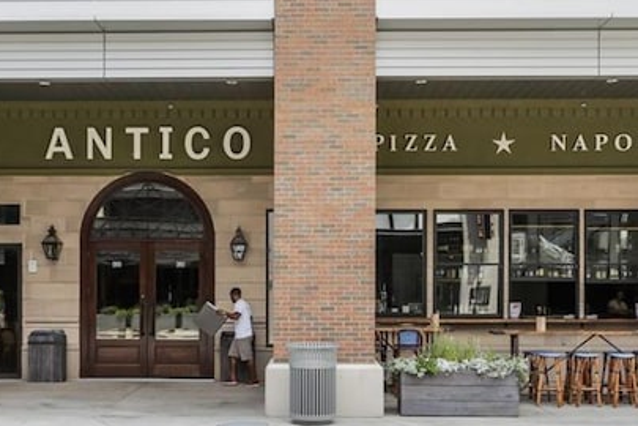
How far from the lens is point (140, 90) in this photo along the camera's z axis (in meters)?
16.3

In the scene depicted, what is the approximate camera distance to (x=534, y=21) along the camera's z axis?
13488 mm

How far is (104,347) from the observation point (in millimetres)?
17499

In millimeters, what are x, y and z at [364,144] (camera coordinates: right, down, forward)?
(622, -936, 13309)

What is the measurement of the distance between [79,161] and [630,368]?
9929mm

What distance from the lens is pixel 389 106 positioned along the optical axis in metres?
17.5

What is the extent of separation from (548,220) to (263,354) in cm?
564

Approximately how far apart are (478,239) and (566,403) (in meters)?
3.87

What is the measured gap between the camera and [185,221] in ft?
57.9

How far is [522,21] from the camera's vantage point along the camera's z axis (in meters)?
13.5

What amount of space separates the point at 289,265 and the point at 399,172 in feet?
16.1

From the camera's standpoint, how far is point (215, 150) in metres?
17.5

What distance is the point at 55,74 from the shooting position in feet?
45.4

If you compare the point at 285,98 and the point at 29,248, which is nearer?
the point at 285,98

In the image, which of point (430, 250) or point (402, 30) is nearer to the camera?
point (402, 30)

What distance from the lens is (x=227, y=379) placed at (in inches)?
674

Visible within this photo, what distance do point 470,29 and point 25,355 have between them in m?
9.62

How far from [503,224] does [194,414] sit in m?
7.02

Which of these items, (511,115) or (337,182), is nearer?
(337,182)

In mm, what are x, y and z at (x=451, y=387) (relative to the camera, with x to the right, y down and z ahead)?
(1787, 2353, 13220)

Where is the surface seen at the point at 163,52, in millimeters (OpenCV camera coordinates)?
(-2214, -2270, 13748)
